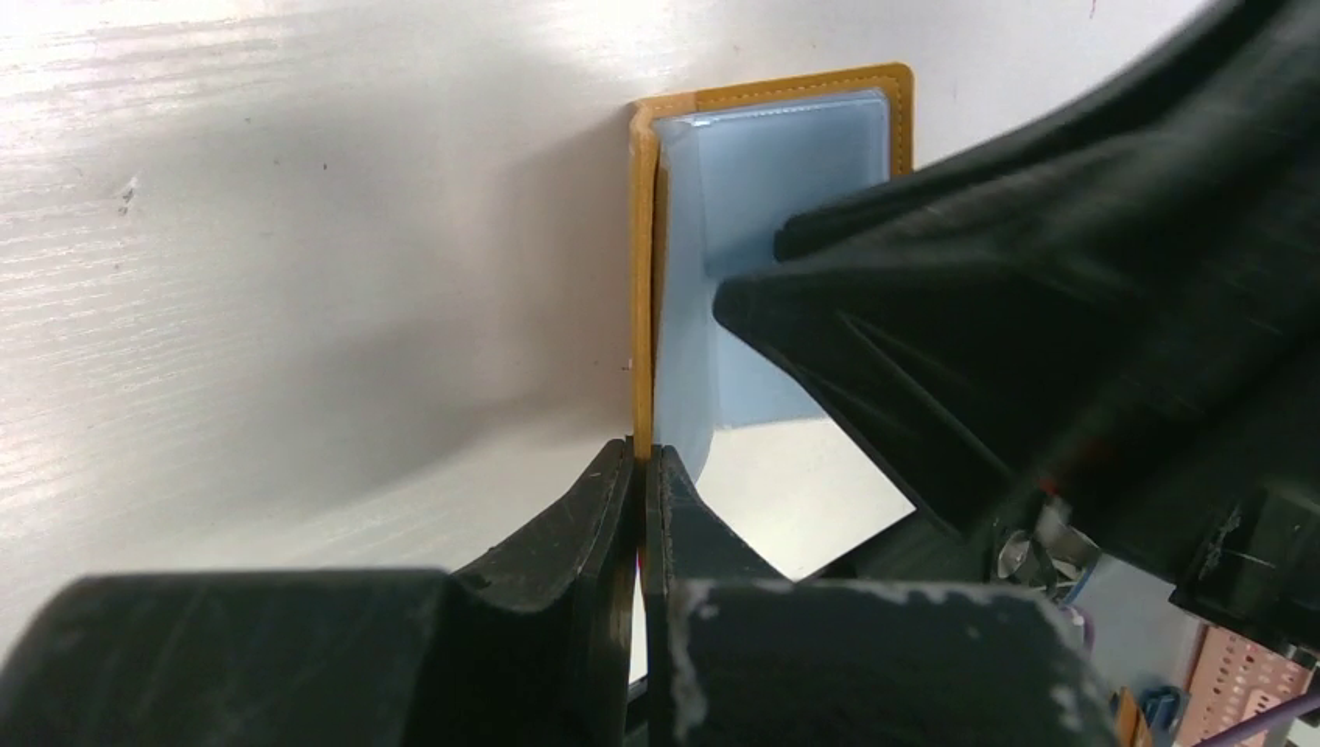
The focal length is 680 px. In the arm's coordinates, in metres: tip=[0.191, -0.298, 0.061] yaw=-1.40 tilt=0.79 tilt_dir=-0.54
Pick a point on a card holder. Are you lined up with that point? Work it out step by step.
Card holder: at (749, 151)
Where the gripper would land, going straight down: (548, 387)
Offset right in the image ≈ 0.048 m
Offset up in the image ≈ 0.064 m
Image right, in the arm's axes = (cos(yaw), sin(yaw)) = (cos(-1.40), sin(-1.40)) = (0.170, -0.985)
Image up, in the arm's axes = (-sin(yaw), cos(yaw)) = (0.985, 0.170)
Move = offset right × image right + offset up × image up = 0.048 × (0.170, -0.985) + 0.064 × (0.985, 0.170) = (0.071, -0.036) m
Target = tip + move = (0.191, -0.298) + (0.071, -0.036) = (0.262, -0.334) m
Length of the move = √(0.071² + (-0.036)²) = 0.080 m
Lined up (within 0.02 m)? 0.080 ≥ 0.02, so no
